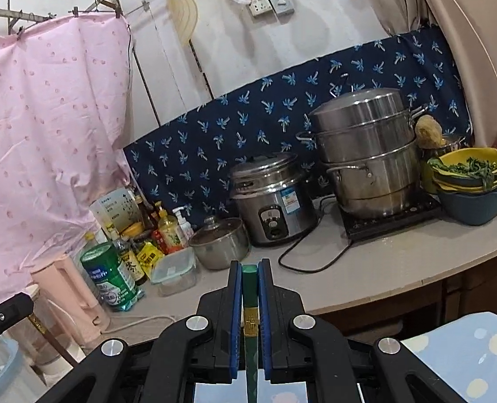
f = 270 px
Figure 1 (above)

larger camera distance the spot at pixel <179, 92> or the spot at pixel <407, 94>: the spot at pixel <179, 92>
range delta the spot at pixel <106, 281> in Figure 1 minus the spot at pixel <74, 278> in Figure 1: 16.9 centimeters
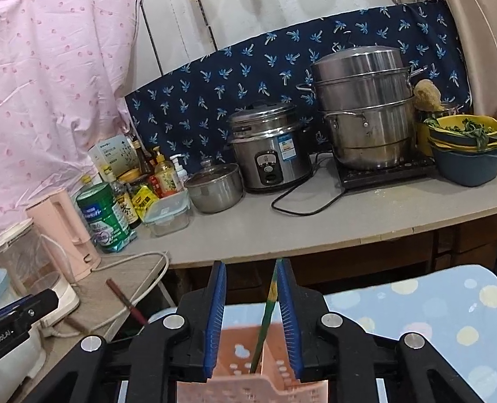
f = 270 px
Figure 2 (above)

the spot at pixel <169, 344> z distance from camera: 6.9 centimeters
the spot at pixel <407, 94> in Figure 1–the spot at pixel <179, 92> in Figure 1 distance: 95.4 centimeters
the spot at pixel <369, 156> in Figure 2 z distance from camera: 67.0 centimeters
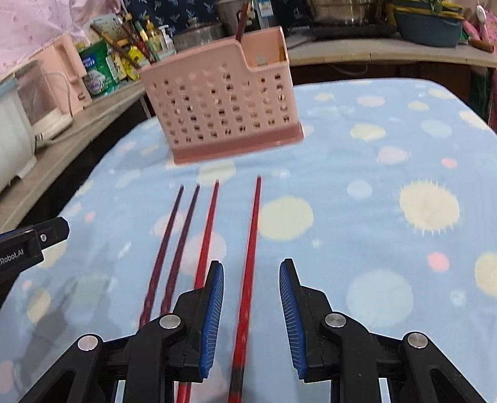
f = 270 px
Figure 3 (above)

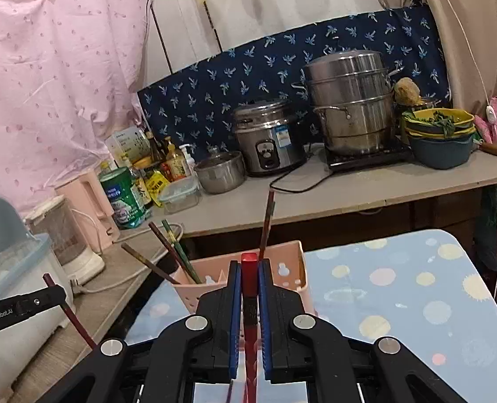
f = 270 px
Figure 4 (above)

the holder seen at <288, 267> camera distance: 39.4 centimeters
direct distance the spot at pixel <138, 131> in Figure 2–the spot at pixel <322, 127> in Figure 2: 82.9 centimeters
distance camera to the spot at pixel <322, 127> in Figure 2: 102.2 centimeters
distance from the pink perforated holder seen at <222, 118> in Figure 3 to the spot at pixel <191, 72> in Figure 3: 7.1 centimeters
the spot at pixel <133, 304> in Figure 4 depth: 58.5 centimeters
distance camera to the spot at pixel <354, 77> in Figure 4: 69.2 centimeters
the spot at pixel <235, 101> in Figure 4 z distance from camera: 118.2 centimeters
